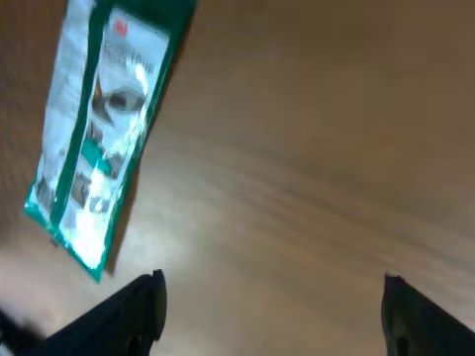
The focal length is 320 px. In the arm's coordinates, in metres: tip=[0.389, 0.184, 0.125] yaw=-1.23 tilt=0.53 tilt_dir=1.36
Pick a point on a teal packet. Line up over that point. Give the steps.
Teal packet: at (122, 34)
Where the gripper would land: (356, 202)
Offset right in the image: about -0.192 m
Offset up in the image: about 0.123 m
Image right, in the arm's axes = (cos(yaw), sin(yaw)) = (cos(-1.23), sin(-1.23)) = (0.334, -0.942)
Image up, in the arm's axes = (-sin(yaw), cos(yaw)) = (0.942, 0.334)
Move = offset right * image right + offset up * image up = -0.192 * (0.334, -0.942) + 0.123 * (0.942, 0.334) = (0.052, 0.222) m
Target = tip + move = (0.389, 0.184) + (0.052, 0.222) = (0.441, 0.406) m
Length of the move = sqrt(0.052^2 + 0.222^2) = 0.228 m
Lined up before moving (within 0.02 m)? 0.228 >= 0.02, so no
